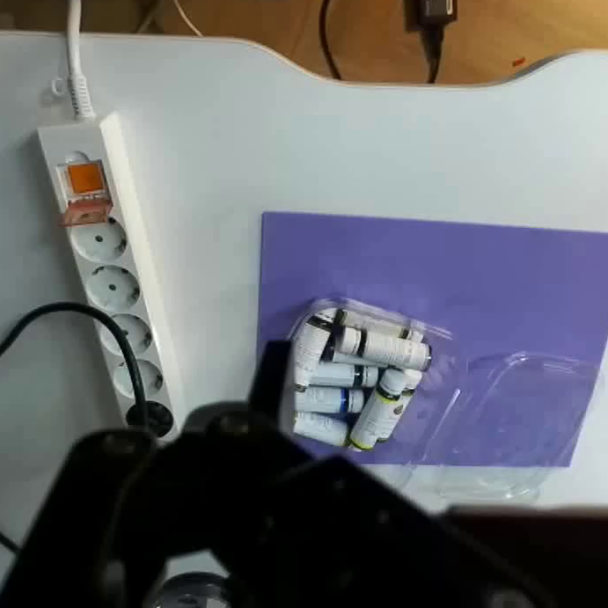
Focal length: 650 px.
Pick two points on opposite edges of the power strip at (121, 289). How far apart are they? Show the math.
Physical size ≈ 25.5 cm
Endpoints: (77, 123), (158, 424)
Size in the image = sqrt((158 - 77)^2 + (424 - 123)^2) = 312 px
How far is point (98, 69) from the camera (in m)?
0.468
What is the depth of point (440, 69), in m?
1.495
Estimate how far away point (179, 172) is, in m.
0.506
